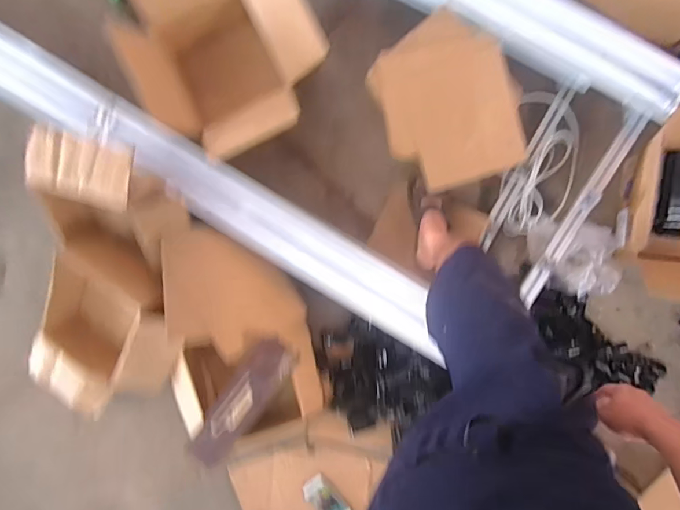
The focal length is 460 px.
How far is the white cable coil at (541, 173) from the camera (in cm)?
120.6
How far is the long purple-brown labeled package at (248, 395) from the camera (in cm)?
120.5
